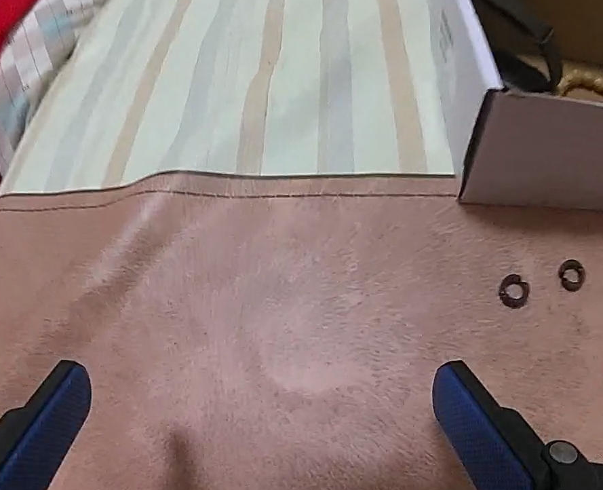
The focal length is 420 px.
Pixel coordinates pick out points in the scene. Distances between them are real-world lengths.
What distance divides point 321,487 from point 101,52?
32.4 centimetres

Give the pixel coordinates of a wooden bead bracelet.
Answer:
(595, 86)

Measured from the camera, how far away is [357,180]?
193 millimetres

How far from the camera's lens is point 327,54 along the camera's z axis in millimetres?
235

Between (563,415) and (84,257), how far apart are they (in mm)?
234

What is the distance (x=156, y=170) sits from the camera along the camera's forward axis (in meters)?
0.211

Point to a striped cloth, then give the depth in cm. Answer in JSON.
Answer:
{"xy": [256, 66], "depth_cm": 23.8}

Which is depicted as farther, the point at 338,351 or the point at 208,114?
the point at 208,114

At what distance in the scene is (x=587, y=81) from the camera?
20.0 cm

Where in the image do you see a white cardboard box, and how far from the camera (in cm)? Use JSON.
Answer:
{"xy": [588, 167], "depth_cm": 14.2}

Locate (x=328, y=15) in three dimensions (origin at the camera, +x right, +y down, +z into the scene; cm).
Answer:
(2.2, -15.7, 25.4)

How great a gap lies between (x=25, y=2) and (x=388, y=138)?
13.64 inches

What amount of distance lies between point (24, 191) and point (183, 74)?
0.128m

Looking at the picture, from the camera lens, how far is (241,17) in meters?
0.266

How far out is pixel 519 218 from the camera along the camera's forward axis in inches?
6.86

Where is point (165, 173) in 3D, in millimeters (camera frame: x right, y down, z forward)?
(-71, -38, 209)

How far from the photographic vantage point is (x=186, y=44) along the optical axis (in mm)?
260

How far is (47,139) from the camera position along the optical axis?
239mm

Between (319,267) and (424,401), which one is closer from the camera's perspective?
(424,401)

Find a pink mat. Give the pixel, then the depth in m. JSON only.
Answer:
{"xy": [256, 324], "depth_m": 0.168}

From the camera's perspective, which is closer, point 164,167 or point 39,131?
point 164,167
